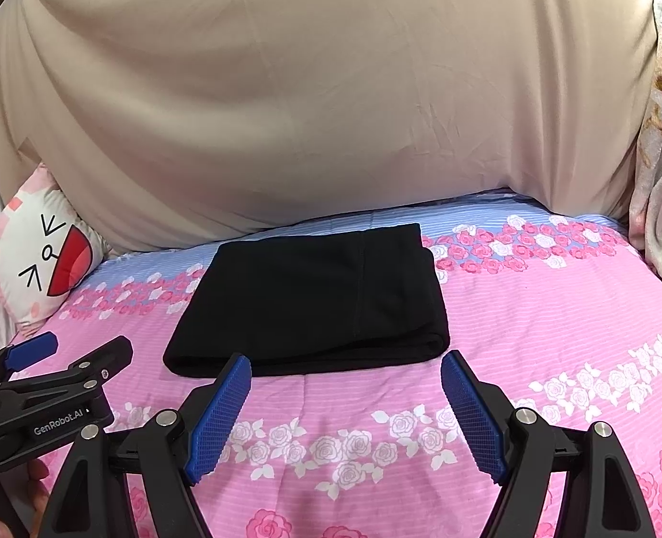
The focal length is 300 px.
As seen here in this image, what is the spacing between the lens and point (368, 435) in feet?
0.705

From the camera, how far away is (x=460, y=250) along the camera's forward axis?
0.404 meters

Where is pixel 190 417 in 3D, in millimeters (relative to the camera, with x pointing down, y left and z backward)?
(45, 44, -76)

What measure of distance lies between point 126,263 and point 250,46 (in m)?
0.583

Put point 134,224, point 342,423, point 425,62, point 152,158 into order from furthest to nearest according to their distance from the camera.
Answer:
1. point 134,224
2. point 152,158
3. point 425,62
4. point 342,423

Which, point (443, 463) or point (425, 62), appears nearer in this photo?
point (443, 463)

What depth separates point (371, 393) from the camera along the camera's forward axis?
0.819 ft

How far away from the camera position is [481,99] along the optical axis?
13.04 inches

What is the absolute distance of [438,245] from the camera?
422mm

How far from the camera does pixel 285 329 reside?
0.286m

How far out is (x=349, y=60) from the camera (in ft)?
1.002

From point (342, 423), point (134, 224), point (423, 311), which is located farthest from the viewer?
point (134, 224)

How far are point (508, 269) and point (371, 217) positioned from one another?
0.825 ft

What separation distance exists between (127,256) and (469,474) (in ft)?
2.659

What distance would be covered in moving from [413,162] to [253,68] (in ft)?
0.861

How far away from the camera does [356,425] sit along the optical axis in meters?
0.225

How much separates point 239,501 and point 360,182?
42.7 cm

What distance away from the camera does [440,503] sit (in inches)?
6.01

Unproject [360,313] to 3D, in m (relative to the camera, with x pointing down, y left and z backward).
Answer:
(0.042, -0.028, -0.280)

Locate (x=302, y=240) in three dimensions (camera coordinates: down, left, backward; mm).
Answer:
(-39, 39, -405)

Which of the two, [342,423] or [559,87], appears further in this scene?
[559,87]

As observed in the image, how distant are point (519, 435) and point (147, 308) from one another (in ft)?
1.739

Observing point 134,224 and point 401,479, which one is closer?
point 401,479
